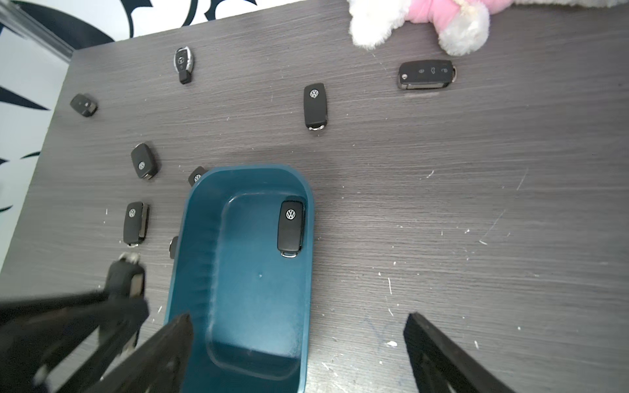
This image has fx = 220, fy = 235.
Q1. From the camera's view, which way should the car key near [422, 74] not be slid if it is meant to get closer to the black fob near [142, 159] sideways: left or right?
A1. Right.

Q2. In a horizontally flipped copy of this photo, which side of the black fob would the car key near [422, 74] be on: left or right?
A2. Left.

